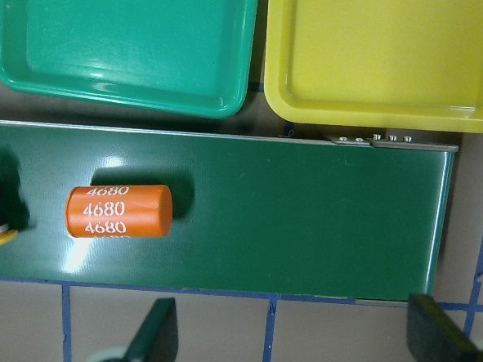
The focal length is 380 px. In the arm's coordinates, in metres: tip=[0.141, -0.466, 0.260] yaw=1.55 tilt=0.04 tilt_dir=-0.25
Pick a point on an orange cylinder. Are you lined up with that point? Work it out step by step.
Orange cylinder: at (109, 210)
Going straight down, the gripper lands at: (277, 201)
Error right in the image: about -0.144 m
Error up in the image: about 0.002 m
Image right, in the arm's axes = (cos(yaw), sin(yaw)) = (cos(1.55), sin(1.55)) = (0.021, 1.000)
Image up, in the arm's axes = (-sin(yaw), cos(yaw)) = (-1.000, 0.021)
Move = error right * image right + error up * image up = -0.144 * (0.021, 1.000) + 0.002 * (-1.000, 0.021) = (-0.005, -0.144) m
Goal = tip + move = (0.141, -0.466) + (-0.005, -0.144) = (0.136, -0.610) m
Distance to move = sqrt((-0.005)^2 + (-0.144)^2) = 0.144 m
Lined up (within 0.02 m)? 0.144 >= 0.02, so no
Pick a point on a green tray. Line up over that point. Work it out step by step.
Green tray: at (158, 41)
Going straight down, the gripper lands at: (277, 201)
Error right in the image: about -0.118 m
Error up in the image: about 0.158 m
Image right, in the arm's axes = (cos(yaw), sin(yaw)) = (cos(1.55), sin(1.55)) = (0.021, 1.000)
Image up, in the arm's axes = (-sin(yaw), cos(yaw)) = (-1.000, 0.021)
Move = error right * image right + error up * image up = -0.118 * (0.021, 1.000) + 0.158 * (-1.000, 0.021) = (-0.160, -0.115) m
Goal = tip + move = (0.141, -0.466) + (-0.160, -0.115) = (-0.019, -0.581) m
Distance to move = sqrt((-0.160)^2 + (-0.115)^2) = 0.197 m
Lined up before the move (within 0.02 m)? 0.197 >= 0.02, so no
